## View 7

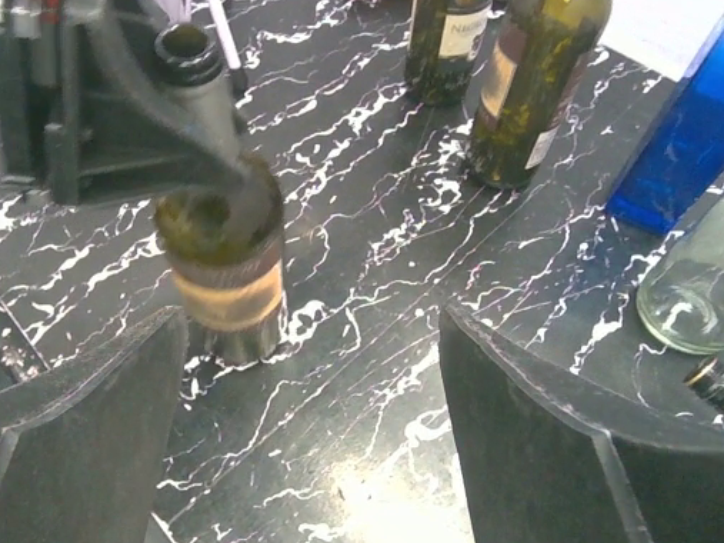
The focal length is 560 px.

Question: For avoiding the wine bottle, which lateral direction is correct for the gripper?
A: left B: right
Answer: A

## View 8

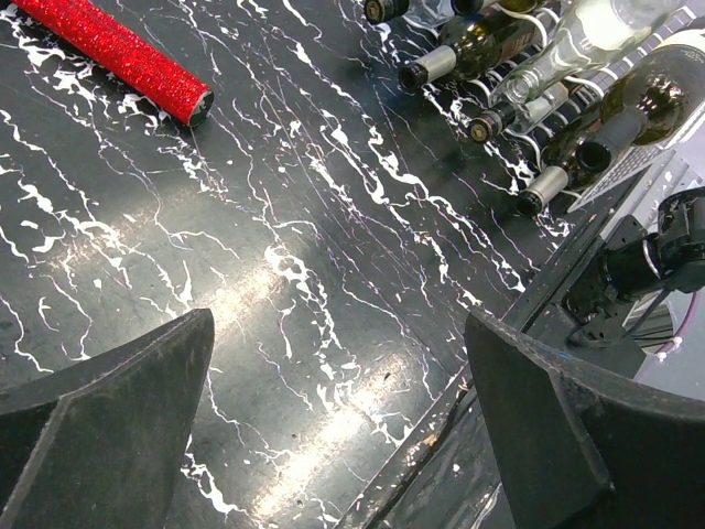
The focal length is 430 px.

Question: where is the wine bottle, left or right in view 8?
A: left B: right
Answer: B

